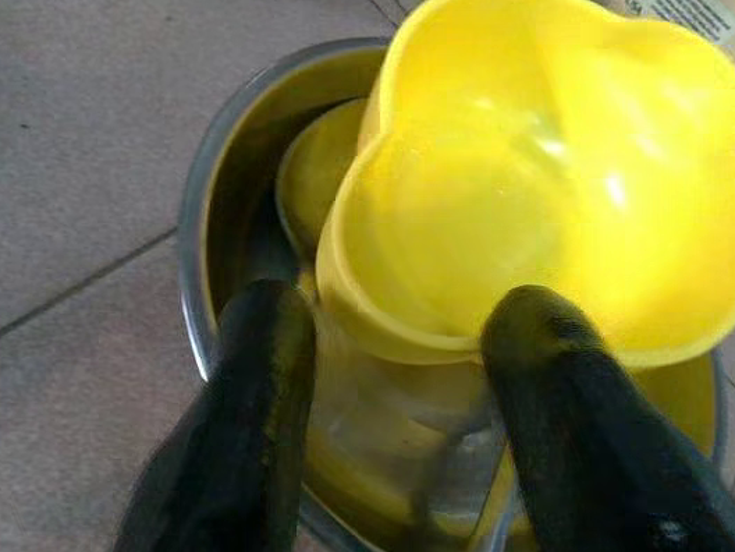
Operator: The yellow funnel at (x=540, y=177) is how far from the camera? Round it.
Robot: The camera is separated from the yellow funnel at (x=540, y=177) by 0.17 metres.
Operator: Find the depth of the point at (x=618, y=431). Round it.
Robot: The point at (x=618, y=431) appears at a camera distance of 0.06 metres.
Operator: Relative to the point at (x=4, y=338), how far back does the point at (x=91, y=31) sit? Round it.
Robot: The difference in camera distance, the point at (x=91, y=31) minus the point at (x=4, y=338), is 0.04 metres.
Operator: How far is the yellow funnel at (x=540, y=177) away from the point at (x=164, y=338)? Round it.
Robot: The yellow funnel at (x=540, y=177) and the point at (x=164, y=338) sit about 0.12 metres from each other.
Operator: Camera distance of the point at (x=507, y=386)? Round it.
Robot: The depth of the point at (x=507, y=386) is 0.09 metres.
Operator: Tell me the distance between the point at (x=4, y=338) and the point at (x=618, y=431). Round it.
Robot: From the point at (x=4, y=338) to the point at (x=618, y=431) it is 0.13 metres.
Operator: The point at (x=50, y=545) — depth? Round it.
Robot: Along the camera's viewing axis, the point at (x=50, y=545) is 0.11 metres out.
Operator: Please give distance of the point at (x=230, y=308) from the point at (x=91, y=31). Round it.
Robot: The distance from the point at (x=230, y=308) to the point at (x=91, y=31) is 0.13 metres.
